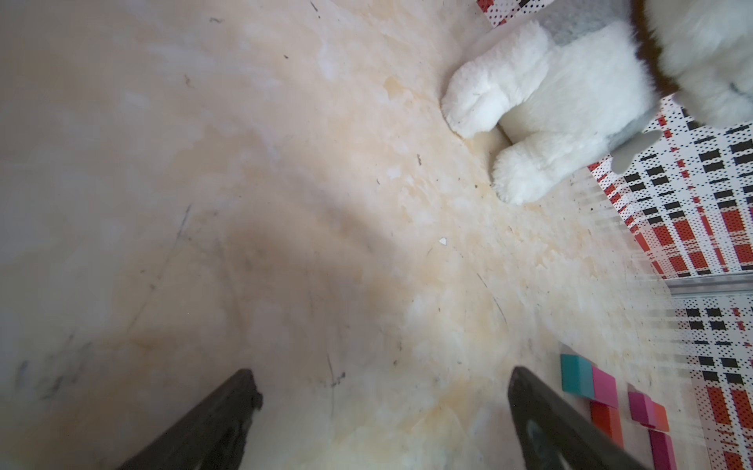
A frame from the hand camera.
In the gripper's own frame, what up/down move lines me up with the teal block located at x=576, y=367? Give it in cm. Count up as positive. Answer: -12.2
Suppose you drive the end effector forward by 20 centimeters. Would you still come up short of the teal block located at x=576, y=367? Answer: no
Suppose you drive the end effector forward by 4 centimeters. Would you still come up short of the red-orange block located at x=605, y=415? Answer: yes
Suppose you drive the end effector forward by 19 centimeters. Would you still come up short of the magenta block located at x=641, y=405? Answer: no
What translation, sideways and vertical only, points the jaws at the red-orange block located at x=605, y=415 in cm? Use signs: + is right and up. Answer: [21.7, -17.4]
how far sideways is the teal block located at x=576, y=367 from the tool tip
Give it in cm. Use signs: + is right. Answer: 17.7
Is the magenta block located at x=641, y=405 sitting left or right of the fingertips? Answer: right
